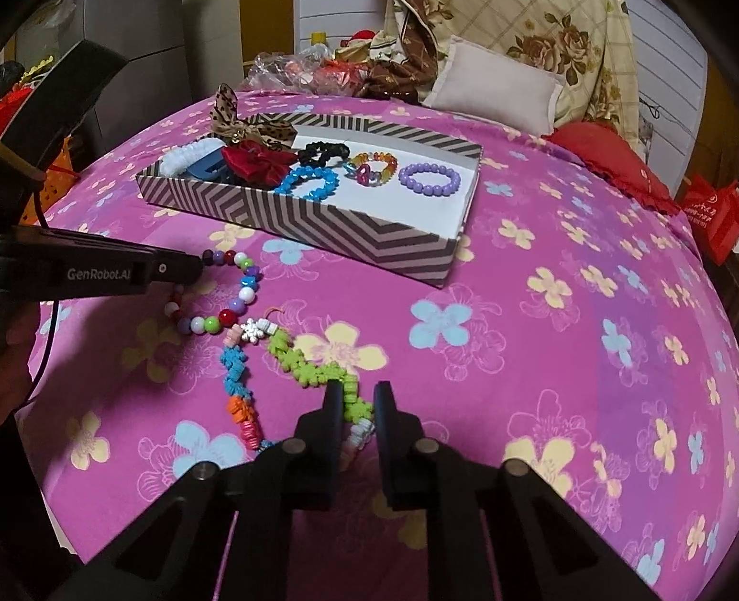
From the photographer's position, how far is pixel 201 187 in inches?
7.62

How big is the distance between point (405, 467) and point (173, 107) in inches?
66.06

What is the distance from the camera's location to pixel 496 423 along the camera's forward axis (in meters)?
0.121

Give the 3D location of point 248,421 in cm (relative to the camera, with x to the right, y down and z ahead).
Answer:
(-5.1, 5.1, 11.0)

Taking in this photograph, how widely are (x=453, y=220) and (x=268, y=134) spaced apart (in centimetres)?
25.0

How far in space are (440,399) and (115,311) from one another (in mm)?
217

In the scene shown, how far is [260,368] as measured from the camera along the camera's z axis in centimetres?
13.4

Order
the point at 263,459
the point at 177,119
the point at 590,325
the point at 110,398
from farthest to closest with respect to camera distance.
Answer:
the point at 177,119, the point at 590,325, the point at 110,398, the point at 263,459

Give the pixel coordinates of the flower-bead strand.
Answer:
[314, 369]

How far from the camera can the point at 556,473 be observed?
0.102 metres

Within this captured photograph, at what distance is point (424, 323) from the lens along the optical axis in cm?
16.0

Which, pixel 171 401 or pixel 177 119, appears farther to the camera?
pixel 177 119

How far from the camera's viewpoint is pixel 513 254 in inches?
8.29

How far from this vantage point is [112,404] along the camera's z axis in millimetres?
107

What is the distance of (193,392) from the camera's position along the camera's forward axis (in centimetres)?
12.1

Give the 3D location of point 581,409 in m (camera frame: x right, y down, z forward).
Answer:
(0.121, 0.059, 0.125)

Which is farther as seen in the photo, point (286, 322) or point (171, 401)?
point (286, 322)

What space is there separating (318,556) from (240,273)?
6.53 inches
